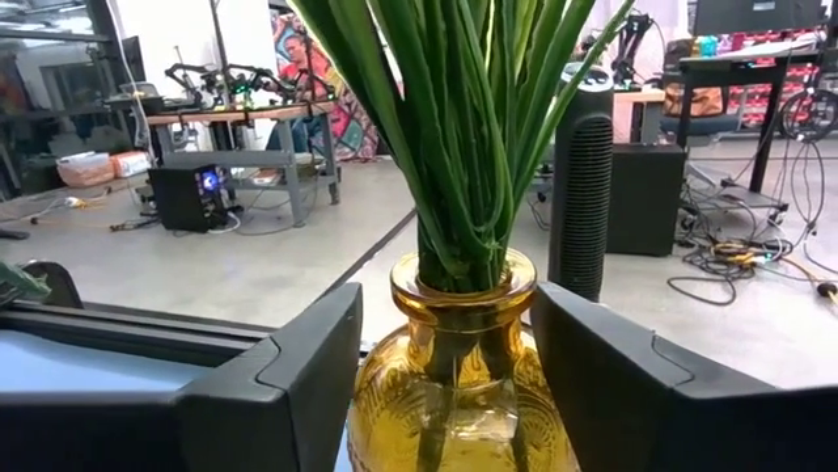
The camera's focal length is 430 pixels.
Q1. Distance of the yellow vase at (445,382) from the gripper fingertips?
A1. 2.1 cm.

